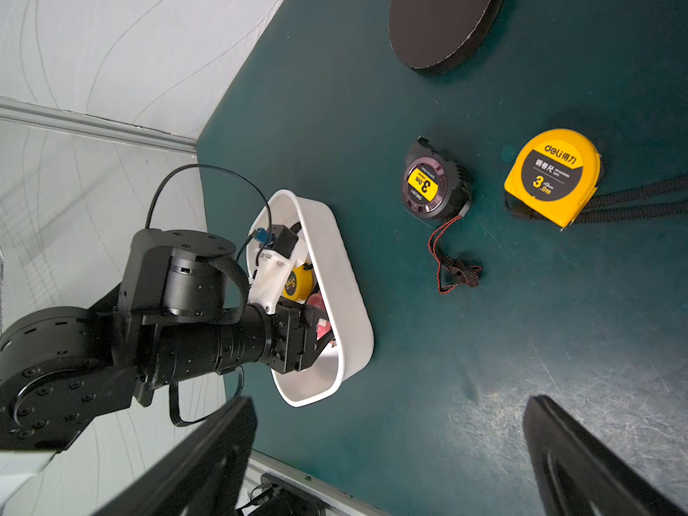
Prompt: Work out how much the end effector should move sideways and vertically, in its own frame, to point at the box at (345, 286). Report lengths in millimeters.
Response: 46 millimeters to the left and 105 millimeters down

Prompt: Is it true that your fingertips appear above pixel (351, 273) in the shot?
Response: No

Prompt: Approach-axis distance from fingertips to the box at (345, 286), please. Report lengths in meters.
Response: About 0.237 meters

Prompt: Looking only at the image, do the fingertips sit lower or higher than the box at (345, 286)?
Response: Lower

